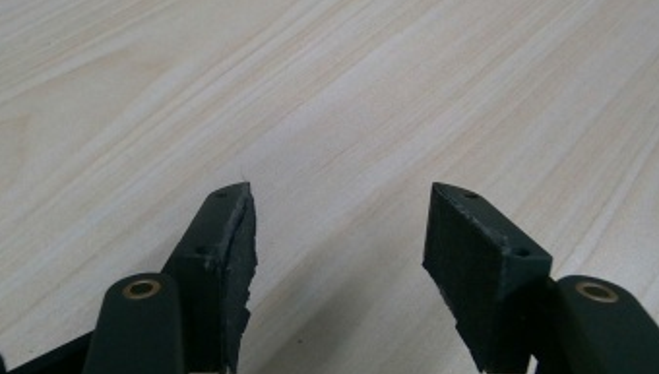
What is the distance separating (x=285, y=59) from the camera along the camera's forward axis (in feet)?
0.56

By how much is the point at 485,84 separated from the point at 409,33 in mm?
38

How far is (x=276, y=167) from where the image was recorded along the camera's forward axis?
14.8cm

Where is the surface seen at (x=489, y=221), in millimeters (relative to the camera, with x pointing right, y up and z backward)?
(30, -7, -81)

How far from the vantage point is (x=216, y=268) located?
2.75 inches

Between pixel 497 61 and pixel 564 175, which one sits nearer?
pixel 564 175

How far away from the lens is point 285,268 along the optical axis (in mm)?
133

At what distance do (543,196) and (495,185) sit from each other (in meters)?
0.02

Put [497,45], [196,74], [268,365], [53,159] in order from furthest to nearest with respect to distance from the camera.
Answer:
[497,45] → [196,74] → [53,159] → [268,365]

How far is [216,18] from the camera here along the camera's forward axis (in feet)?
0.58

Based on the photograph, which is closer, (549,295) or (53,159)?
(549,295)

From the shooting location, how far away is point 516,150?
0.16 m

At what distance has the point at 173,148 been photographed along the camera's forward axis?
147 mm

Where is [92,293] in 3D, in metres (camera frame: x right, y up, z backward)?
(-0.073, -0.033, -0.123)

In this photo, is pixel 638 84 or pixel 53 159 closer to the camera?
pixel 53 159

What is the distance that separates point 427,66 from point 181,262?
13.9cm

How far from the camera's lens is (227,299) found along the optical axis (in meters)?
0.07

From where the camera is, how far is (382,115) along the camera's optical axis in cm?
16.2

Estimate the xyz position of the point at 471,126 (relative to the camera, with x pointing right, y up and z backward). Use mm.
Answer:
(54, 23, -164)

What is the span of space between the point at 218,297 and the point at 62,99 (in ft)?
0.41

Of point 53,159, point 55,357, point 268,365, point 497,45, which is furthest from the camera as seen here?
point 497,45

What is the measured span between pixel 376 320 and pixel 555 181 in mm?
85

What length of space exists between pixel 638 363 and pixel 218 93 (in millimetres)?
145
